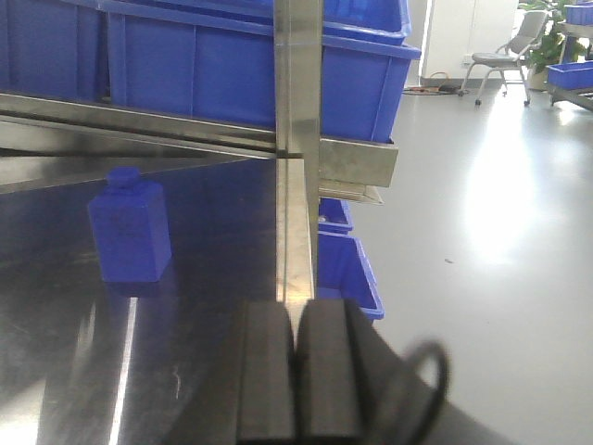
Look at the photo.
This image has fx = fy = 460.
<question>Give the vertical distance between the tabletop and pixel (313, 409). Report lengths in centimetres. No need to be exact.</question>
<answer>14 cm</answer>
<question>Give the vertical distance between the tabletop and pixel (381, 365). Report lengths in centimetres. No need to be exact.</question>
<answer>14 cm</answer>
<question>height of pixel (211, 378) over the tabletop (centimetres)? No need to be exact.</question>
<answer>14 cm</answer>
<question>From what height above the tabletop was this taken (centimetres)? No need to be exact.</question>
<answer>21 cm</answer>
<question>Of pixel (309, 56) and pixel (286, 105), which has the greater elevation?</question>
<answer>pixel (309, 56)</answer>
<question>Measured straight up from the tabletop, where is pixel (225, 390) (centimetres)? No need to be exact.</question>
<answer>14 cm</answer>
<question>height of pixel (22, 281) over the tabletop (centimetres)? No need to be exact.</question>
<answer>0 cm</answer>
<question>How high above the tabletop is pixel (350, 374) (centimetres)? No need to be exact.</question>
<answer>14 cm</answer>
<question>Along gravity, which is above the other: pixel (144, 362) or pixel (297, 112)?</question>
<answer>pixel (297, 112)</answer>
